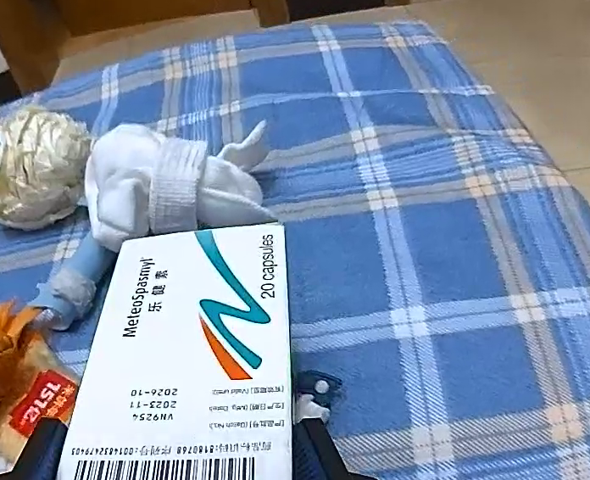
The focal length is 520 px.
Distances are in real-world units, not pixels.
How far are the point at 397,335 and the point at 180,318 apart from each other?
0.292 feet

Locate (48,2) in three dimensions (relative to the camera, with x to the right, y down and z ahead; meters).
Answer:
(-1.042, -1.106, 2.006)

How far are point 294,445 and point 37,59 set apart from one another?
1.929 m

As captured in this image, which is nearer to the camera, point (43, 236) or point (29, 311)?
point (29, 311)

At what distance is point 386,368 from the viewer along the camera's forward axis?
175 millimetres

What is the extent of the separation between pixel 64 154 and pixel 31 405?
0.400 feet

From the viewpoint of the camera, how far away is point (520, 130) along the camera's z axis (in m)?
0.258

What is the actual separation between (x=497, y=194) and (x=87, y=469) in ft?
0.656

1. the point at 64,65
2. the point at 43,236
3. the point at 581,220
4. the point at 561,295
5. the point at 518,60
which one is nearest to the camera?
the point at 561,295

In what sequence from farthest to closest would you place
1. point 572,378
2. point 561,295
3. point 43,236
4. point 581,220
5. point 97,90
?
point 97,90 > point 43,236 > point 581,220 > point 561,295 > point 572,378

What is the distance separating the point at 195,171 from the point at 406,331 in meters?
0.102

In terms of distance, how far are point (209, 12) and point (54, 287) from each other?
190.9 centimetres

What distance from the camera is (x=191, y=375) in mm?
110

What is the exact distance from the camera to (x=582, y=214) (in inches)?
8.37

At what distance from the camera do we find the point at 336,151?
0.844 ft

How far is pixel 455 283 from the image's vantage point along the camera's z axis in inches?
7.71

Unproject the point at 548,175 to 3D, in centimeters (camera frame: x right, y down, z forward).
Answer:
(12.1, -3.2, 22.6)

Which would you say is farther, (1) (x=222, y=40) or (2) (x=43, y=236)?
(1) (x=222, y=40)

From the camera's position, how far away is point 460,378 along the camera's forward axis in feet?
0.552

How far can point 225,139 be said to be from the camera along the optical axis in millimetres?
274

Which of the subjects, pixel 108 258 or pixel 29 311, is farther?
pixel 108 258

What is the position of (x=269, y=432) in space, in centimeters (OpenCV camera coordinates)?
(-0.4, 3.8, 10.0)

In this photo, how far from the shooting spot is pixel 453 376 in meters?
0.169
